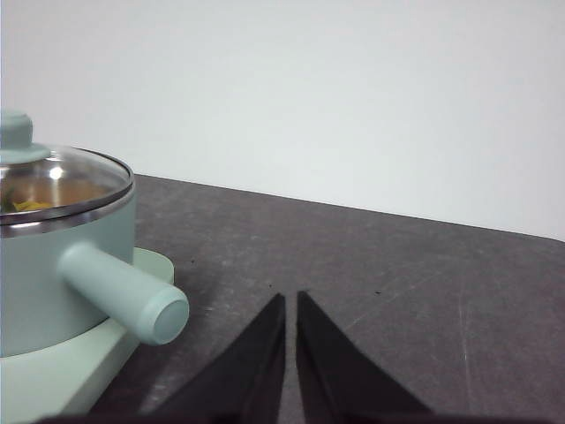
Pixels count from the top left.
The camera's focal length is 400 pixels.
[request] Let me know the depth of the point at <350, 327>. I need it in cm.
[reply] 40.4 cm
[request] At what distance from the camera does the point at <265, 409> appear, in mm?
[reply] 85 mm
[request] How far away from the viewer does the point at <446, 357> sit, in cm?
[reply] 38.0 cm
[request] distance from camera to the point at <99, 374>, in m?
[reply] 0.249 m
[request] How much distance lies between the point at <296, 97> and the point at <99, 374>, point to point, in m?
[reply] 0.552 m
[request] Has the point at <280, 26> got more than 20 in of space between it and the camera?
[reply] yes
